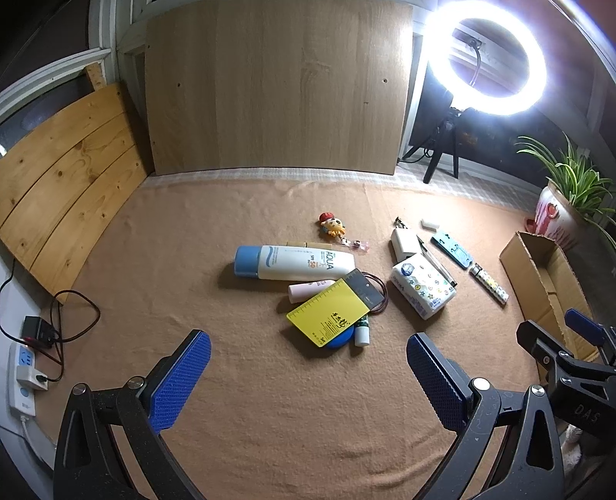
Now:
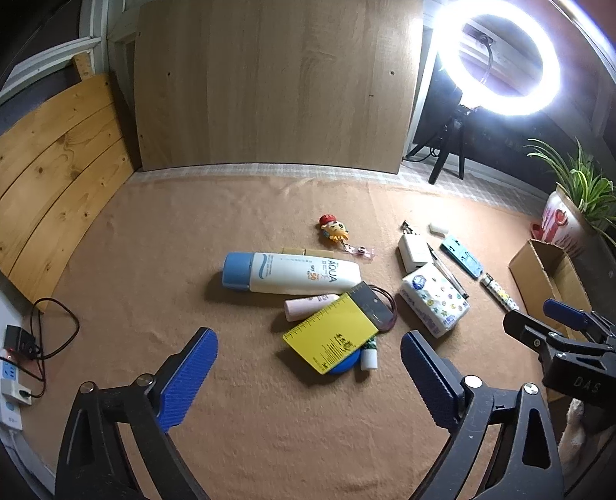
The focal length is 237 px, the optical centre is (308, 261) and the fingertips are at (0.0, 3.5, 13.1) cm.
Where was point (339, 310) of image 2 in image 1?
[335, 293]
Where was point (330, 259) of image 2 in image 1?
[328, 250]
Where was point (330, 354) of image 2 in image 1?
[327, 330]
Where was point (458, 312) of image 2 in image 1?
[444, 296]
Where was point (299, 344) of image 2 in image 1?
[301, 321]
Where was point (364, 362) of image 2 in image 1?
[357, 338]
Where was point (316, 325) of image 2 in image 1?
[315, 306]
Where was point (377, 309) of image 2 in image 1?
[369, 293]
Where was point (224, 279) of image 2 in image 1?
[235, 269]
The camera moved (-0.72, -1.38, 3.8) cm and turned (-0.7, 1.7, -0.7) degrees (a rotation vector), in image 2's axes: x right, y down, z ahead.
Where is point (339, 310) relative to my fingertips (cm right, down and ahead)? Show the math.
Same point in image 1: (335, 293)
Lens distortion: small
Corrected for the turn = (335, 293) rotated by (0.7, -1.7, 0.7) degrees = (327, 290)
Disparity in y = 290 - 310 = -20 px
Pixels from centre = 290 - 261 = 29 px
Depth = (focal length × move down - pixels from centre × move ahead) / disparity = (237 × (-1.38) - 29 × 3.8) / (-20) = (-327.06 - 110.2) / (-20) = -437.26 / (-20) = 21.9 cm
Right of the camera ≈ 2.9 cm
Down from the camera ≈ 4.7 cm
From the fingertips = (right, down, depth) - fingertips = (2.9, 4.7, 21.9) - (0.0, 3.5, 13.1) = (2.9, 1.2, 8.8) cm
Between the fingers? no
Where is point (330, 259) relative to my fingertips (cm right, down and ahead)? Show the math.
Same point in image 1: (328, 250)
Lens distortion: too large to triangulate
Depth by eye ≈ 26.3 cm
Right of the camera = (x - centre x) × depth / focal length = (330 - 308) × 26.3 / 237 = 2.4 cm
Down from the camera = (y - centre y) × depth / focal length = (259 - 261) × 26.3 / 237 = -0.2 cm
From the fingertips = (right, down, depth) - fingertips = (2.4, -0.2, 26.3) - (0.0, 3.5, 13.1) = (2.4, -3.7, 13.2) cm
Between the fingers? no
